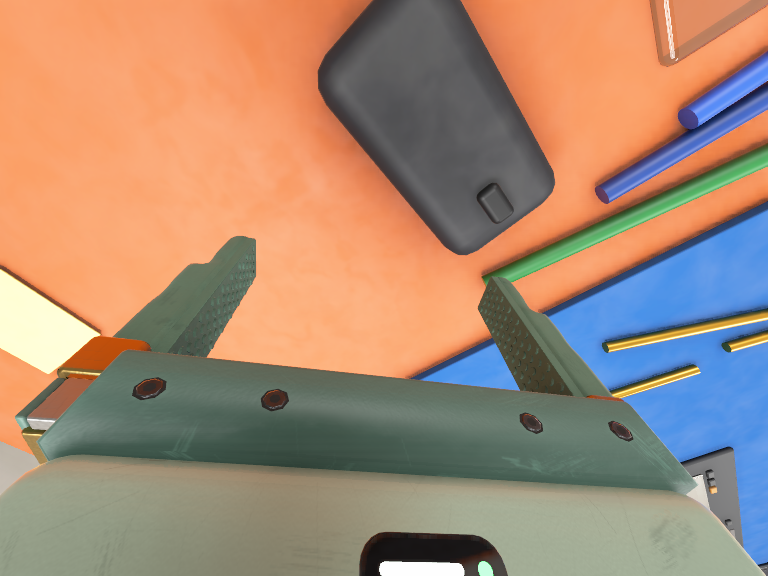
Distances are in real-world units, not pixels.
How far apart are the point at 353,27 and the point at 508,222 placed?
0.166 meters

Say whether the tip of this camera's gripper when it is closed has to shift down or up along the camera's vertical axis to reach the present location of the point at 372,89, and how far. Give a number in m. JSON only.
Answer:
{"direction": "up", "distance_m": 0.117}

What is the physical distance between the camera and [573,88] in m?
0.234

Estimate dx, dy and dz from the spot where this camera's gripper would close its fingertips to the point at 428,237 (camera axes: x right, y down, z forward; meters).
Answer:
(0.045, -0.041, 0.138)

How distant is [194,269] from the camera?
10.8cm

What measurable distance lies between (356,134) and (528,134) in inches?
4.67

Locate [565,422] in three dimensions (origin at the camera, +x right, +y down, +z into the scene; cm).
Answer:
(3.8, 2.8, 6.6)

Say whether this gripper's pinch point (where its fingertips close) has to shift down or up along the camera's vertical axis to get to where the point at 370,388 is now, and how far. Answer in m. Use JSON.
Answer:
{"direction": "down", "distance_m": 0.026}

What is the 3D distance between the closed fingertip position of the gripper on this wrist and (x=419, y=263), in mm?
157

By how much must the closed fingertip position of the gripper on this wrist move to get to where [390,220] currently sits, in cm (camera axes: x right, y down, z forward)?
(1.0, -5.4, 12.8)

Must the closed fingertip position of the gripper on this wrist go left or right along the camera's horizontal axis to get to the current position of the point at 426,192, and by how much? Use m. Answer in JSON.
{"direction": "right", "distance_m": 0.035}

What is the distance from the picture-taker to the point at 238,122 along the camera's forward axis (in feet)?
0.771

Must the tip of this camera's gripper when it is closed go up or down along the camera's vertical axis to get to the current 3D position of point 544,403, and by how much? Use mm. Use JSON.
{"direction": "down", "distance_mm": 31}

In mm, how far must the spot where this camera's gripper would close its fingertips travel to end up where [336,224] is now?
142

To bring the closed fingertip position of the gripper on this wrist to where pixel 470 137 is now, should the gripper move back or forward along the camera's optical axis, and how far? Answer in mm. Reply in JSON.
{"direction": "forward", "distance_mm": 59}

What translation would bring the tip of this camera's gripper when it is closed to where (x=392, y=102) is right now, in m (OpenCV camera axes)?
(0.009, -0.111, 0.046)

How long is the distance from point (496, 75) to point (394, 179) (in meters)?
0.090

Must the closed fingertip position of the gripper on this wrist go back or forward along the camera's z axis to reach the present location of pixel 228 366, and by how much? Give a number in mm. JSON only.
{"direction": "back", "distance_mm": 92}

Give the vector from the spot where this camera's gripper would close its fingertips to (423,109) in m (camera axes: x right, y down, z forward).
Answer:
(0.029, -0.108, 0.049)

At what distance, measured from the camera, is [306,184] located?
0.261 meters
